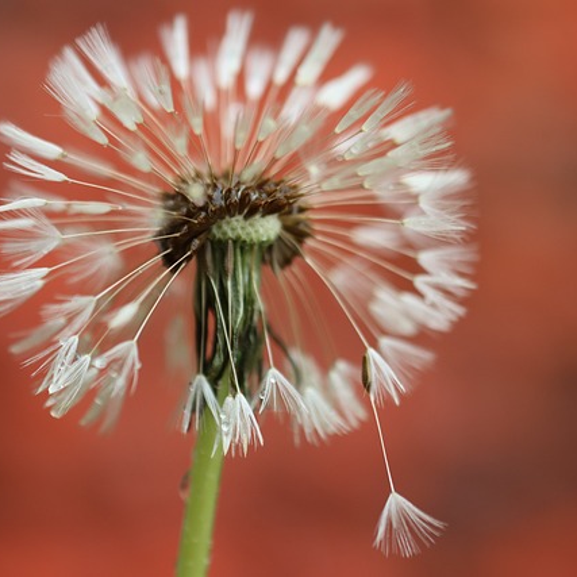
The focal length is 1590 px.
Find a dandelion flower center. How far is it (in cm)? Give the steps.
Pixel: (231, 218)
Endpoints: (161, 218), (307, 218)
Apparent size = 307 - 161 = 146 px
Real size ~ 1.4 cm
Distance from the camera = focal length * real size / apparent size = 1590 * 1.4 / 146 = 15.2 cm
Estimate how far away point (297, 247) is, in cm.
15.3
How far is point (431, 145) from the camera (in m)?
0.154
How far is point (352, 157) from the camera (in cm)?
15.4
